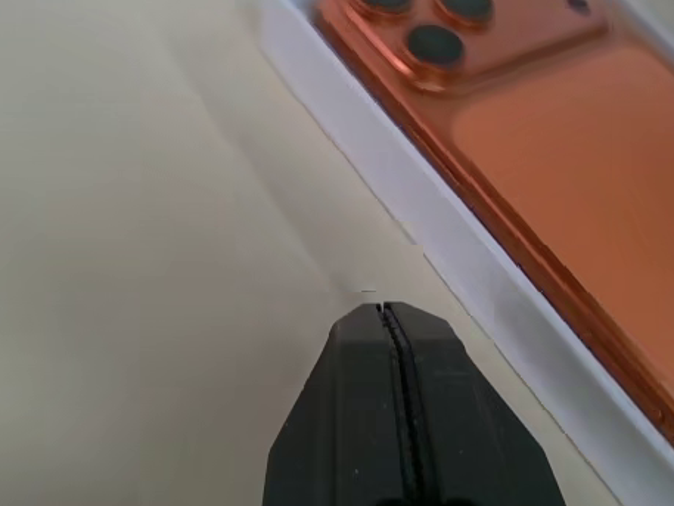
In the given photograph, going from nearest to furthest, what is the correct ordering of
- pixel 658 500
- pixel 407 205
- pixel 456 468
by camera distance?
pixel 456 468, pixel 658 500, pixel 407 205

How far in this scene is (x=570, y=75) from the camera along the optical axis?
0.485 feet

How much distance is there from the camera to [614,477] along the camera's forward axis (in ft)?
0.354

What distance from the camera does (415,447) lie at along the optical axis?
0.062 meters

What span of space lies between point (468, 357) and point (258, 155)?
8.3 cm

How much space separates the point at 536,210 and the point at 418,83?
0.132 feet

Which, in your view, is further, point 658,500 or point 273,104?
point 273,104

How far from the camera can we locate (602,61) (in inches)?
6.05

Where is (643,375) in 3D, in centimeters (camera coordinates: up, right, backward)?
(-2.2, 5.6, -10.6)

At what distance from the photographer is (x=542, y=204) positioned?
0.122 metres

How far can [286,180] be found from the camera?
138mm

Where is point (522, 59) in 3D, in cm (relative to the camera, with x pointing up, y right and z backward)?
(4.8, 4.6, -14.7)

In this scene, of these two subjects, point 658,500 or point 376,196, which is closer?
point 658,500

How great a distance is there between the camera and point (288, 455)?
6.3cm

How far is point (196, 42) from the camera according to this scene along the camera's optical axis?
0.156 metres

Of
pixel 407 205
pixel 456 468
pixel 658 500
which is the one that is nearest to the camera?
pixel 456 468

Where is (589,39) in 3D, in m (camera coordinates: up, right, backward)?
(0.057, 0.067, -0.158)

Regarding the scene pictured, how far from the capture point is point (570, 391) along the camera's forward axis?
0.368 feet

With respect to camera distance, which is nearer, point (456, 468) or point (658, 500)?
point (456, 468)

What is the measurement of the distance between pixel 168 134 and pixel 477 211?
0.240 ft

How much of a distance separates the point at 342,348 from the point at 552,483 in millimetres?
29

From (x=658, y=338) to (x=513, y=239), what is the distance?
0.032 m
